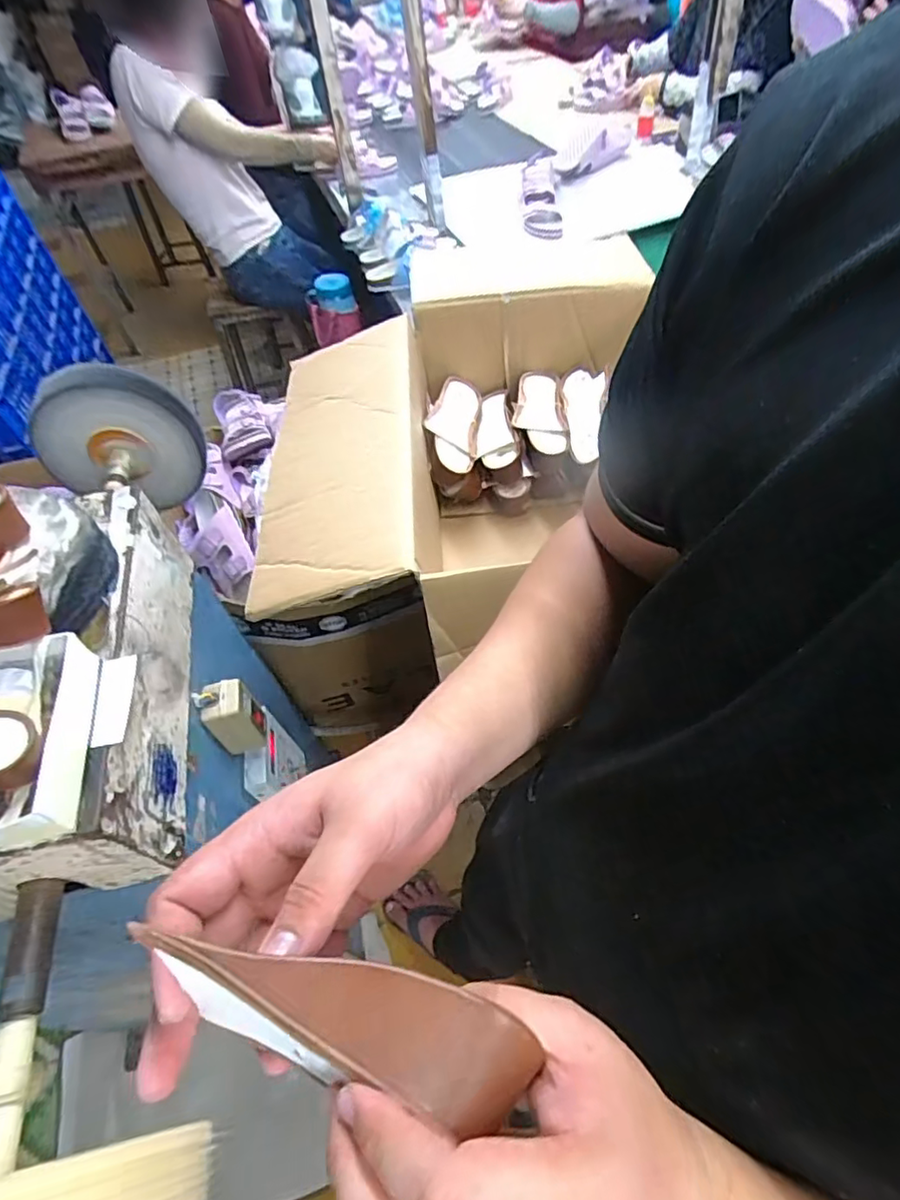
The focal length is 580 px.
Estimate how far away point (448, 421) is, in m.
0.84
